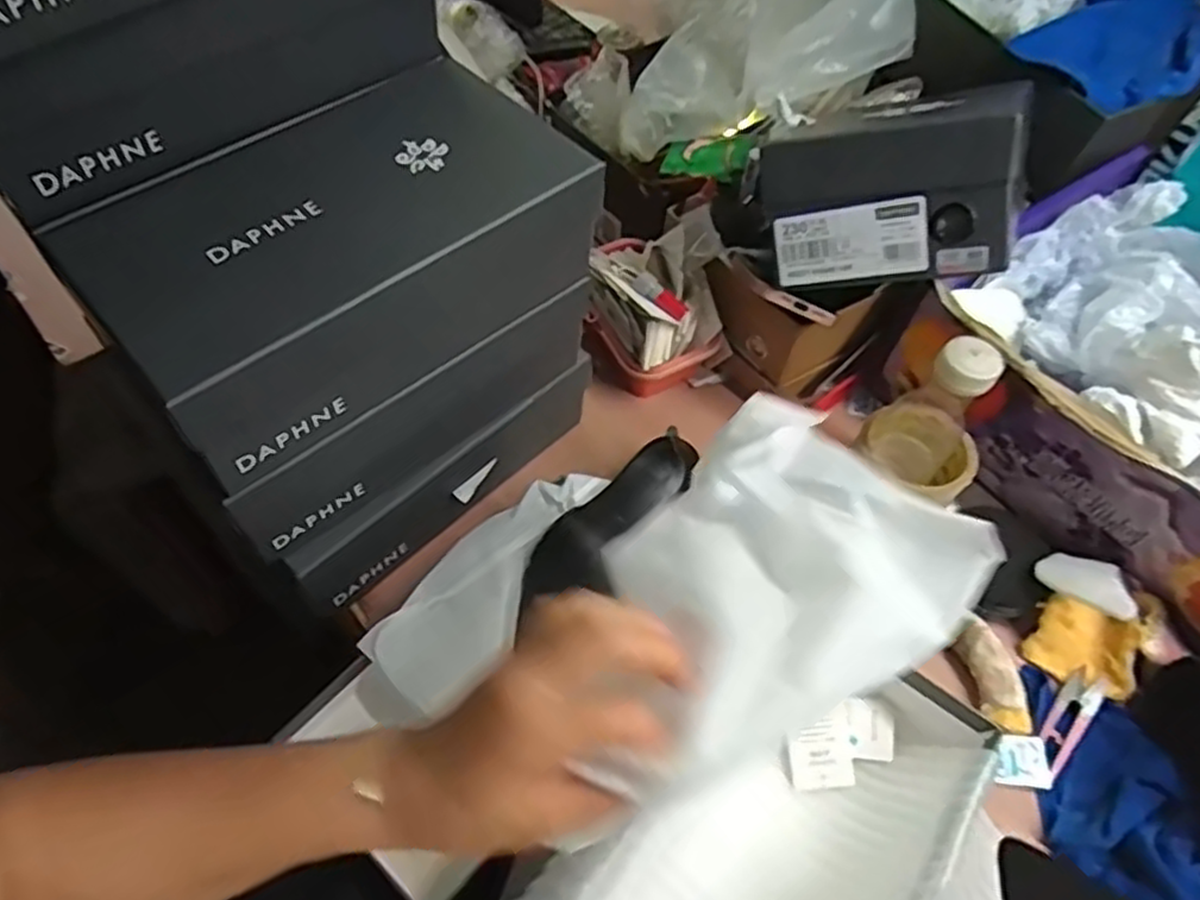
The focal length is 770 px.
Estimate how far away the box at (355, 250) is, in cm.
49.9
